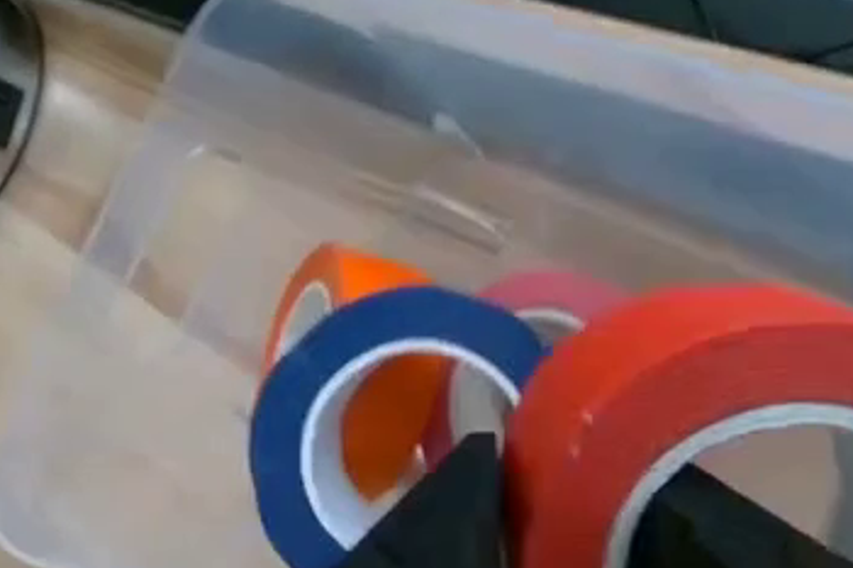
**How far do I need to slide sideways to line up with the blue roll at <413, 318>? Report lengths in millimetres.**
left: 25 mm

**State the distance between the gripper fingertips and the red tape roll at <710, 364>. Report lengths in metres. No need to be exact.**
0.03 m

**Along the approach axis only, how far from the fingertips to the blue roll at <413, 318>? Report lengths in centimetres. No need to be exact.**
4 cm

